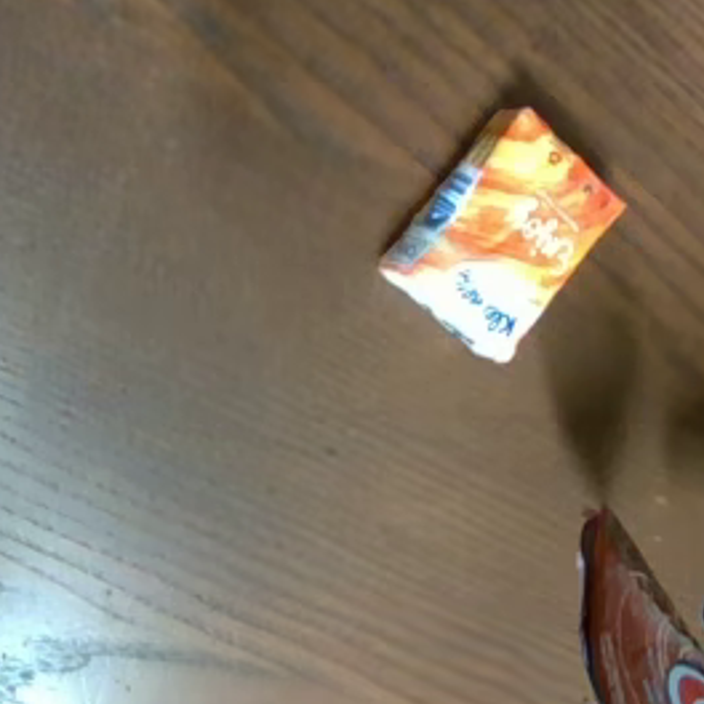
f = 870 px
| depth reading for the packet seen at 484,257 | 11.5 inches |
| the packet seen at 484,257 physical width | 2.8 inches |
